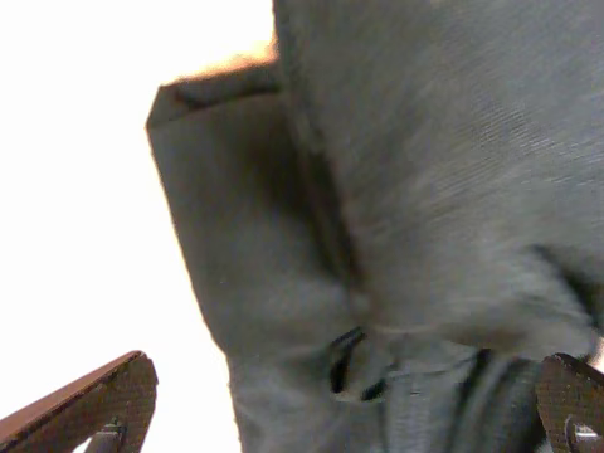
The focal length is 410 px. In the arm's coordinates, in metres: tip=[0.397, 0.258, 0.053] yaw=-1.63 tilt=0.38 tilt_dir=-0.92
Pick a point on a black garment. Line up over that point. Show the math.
Black garment: at (459, 188)
Going straight down, the gripper lands at: (301, 294)
Gap right in the image: about 0.056 m
Gap up in the image: about 0.038 m
Image right, in the arm's axes = (cos(yaw), sin(yaw)) = (cos(-1.63), sin(-1.63)) = (-0.059, -0.998)
Image up, in the arm's axes = (-sin(yaw), cos(yaw)) = (0.998, -0.059)
Move = gap right * image right + gap up * image up = 0.056 * (-0.059, -0.998) + 0.038 * (0.998, -0.059) = (0.035, -0.058) m
Goal = tip + move = (0.397, 0.258) + (0.035, -0.058) = (0.432, 0.200) m
Length of the move = sqrt(0.035^2 + (-0.058)^2) = 0.068 m
Lined up before moving (within 0.02 m)? 0.068 >= 0.02, so no
